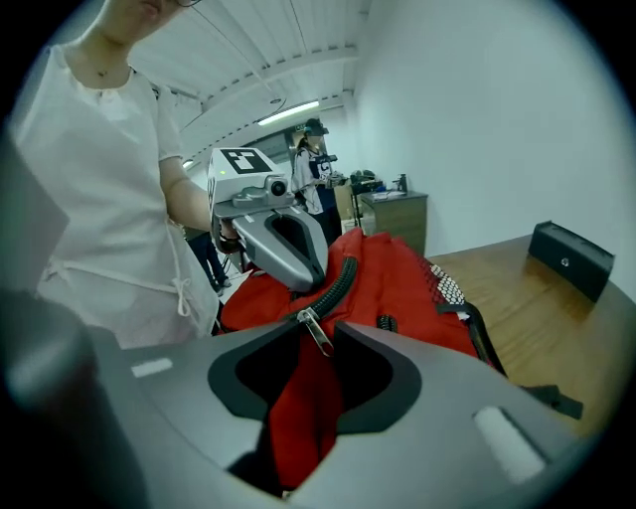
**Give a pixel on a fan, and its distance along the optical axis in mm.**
The camera can't see the fan from here.

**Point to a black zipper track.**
<340, 281>

